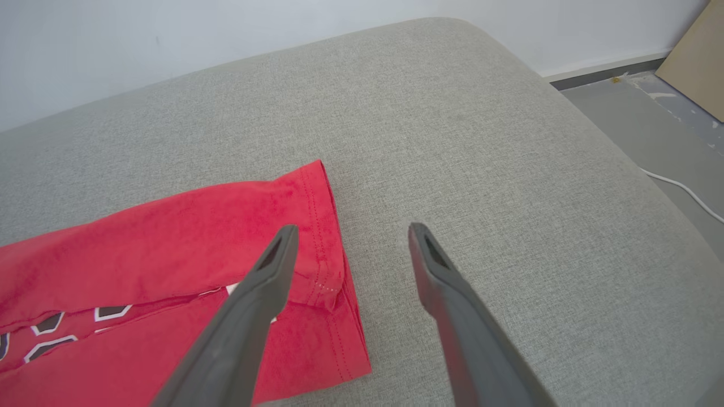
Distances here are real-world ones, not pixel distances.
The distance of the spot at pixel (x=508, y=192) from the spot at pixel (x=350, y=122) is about 15.1cm.
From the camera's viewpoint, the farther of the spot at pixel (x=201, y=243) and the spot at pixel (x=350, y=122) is the spot at pixel (x=350, y=122).
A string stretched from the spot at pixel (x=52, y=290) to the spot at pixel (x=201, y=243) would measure 11.0cm.
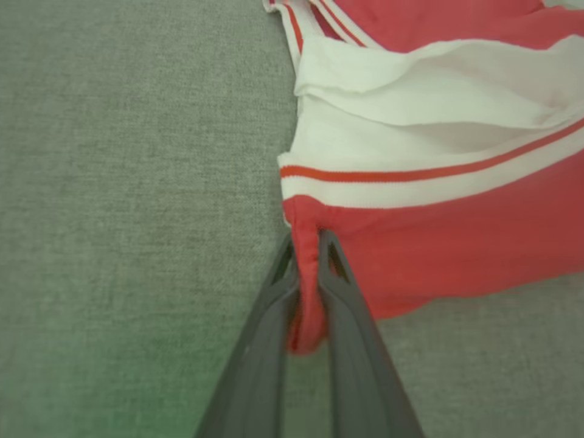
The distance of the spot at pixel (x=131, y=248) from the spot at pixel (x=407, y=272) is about 9.9cm.
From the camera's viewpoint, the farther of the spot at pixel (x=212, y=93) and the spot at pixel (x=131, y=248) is the spot at pixel (x=212, y=93).
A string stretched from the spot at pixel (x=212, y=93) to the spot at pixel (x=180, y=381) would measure 11.2cm.
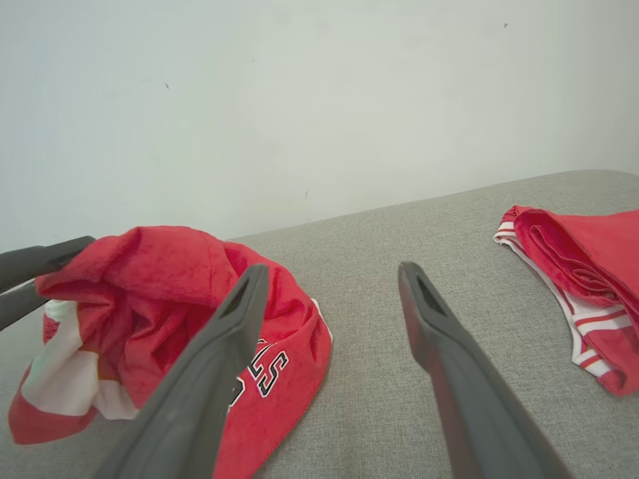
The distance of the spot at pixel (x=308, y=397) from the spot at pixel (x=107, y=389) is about 13.5cm.
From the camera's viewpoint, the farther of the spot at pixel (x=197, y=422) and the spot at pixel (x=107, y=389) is the spot at pixel (x=107, y=389).
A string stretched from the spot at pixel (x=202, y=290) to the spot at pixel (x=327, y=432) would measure 12.1cm.
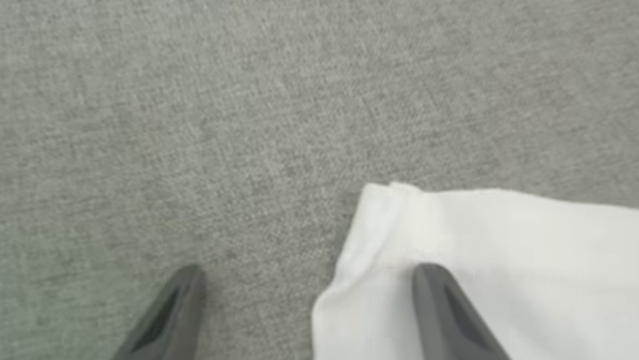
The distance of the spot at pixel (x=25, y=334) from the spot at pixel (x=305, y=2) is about 10.9cm.
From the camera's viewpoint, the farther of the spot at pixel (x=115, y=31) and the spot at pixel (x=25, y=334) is the spot at pixel (x=115, y=31).
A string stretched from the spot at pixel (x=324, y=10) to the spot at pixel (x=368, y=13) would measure 1.2cm.
